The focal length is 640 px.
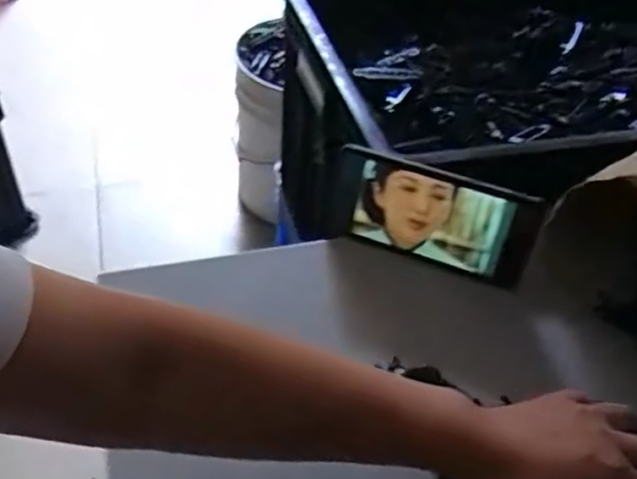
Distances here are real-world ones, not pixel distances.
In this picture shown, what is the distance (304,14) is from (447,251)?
13.39 inches

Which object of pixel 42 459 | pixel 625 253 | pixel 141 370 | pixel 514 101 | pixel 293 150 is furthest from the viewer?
pixel 42 459

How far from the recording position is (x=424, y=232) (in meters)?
0.539

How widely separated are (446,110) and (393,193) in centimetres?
18.9

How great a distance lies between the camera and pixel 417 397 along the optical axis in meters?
0.353

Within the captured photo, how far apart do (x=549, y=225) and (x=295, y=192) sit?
0.460 metres

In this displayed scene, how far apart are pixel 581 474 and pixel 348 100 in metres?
0.387

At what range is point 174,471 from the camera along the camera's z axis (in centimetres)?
42.3

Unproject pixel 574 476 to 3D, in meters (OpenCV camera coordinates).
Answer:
(0.142, 0.132, 0.356)

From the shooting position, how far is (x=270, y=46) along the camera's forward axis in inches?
47.99

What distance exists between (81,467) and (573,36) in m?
0.915

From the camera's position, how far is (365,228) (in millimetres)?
560

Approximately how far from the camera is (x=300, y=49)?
0.726m

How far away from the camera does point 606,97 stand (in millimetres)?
731

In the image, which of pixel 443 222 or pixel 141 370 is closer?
pixel 141 370

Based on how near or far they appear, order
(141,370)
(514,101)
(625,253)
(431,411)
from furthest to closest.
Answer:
(514,101)
(625,253)
(431,411)
(141,370)

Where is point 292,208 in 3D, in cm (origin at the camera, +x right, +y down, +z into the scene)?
(-3.7, -4.5, 93.0)

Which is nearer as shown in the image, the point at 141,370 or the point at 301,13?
the point at 141,370

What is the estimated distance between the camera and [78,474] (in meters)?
0.970

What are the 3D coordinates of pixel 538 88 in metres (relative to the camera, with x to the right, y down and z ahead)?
(0.248, -0.170, 0.719)

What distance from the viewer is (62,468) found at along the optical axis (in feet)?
3.173

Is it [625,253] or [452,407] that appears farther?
[625,253]

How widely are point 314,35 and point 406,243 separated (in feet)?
0.908
